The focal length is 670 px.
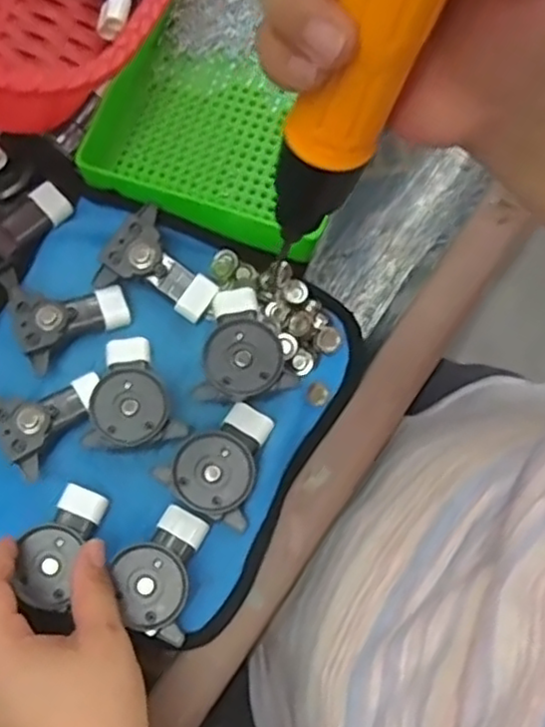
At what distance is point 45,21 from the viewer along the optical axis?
0.418 m

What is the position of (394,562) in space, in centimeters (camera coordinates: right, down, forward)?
(5.9, 10.3, 34.4)

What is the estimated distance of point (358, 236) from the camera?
42.2 centimetres

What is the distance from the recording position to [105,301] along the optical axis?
38.5 centimetres

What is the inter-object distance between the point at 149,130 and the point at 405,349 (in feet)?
0.671

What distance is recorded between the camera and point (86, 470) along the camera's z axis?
14.39 inches

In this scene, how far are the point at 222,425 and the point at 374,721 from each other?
165 millimetres

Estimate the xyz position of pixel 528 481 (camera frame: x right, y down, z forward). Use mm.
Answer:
(111, 56, 320)

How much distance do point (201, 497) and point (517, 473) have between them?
0.151 meters

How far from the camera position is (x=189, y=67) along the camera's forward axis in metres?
0.442

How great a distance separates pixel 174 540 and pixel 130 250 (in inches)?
6.45

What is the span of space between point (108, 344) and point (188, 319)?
1.92 inches

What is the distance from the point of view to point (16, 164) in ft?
1.317

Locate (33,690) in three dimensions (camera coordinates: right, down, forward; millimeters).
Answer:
(-97, 133, 247)

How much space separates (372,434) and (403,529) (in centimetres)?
5.8

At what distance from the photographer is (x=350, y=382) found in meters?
0.385

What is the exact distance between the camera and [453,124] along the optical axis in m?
0.254

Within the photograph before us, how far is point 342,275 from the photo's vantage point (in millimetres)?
418
